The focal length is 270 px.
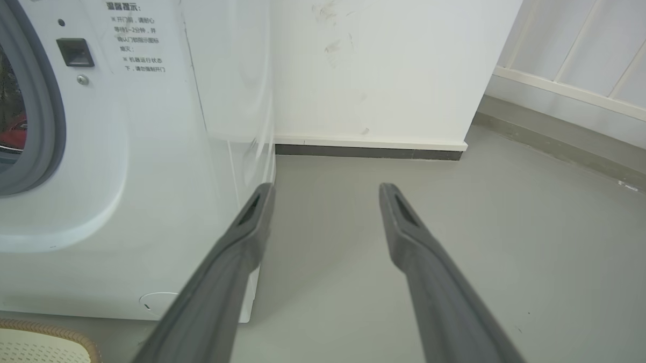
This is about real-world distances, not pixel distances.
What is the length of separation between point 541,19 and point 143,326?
5.635 ft

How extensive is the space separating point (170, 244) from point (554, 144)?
1.365m

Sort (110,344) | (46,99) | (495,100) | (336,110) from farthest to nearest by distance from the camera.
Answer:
(495,100), (336,110), (110,344), (46,99)

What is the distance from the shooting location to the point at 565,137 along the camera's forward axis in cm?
106.9

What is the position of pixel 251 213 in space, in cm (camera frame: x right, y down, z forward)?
(-2.6, 1.1, 9.6)

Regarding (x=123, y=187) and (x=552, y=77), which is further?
(x=552, y=77)

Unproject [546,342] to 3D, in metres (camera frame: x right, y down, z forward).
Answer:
(0.437, 0.316, 0.502)

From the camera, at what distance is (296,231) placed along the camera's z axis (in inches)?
27.45

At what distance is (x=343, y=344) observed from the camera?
1.617 ft

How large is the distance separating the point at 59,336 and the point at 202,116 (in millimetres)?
379

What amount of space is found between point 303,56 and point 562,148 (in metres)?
1.081

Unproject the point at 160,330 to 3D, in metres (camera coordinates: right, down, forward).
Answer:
(-0.036, 0.033, 0.059)

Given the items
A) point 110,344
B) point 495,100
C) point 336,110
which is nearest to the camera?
point 110,344

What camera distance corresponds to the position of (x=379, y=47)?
0.754 meters

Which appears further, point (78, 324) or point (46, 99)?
point (78, 324)

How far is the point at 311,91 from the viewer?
2.719 ft

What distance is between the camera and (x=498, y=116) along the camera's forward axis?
3.958ft

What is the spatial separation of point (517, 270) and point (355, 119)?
614 mm

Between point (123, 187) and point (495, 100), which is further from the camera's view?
point (495, 100)

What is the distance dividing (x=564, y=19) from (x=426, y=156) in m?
0.860

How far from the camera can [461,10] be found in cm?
70.3

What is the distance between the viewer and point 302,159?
3.128 ft

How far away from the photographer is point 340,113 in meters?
0.874
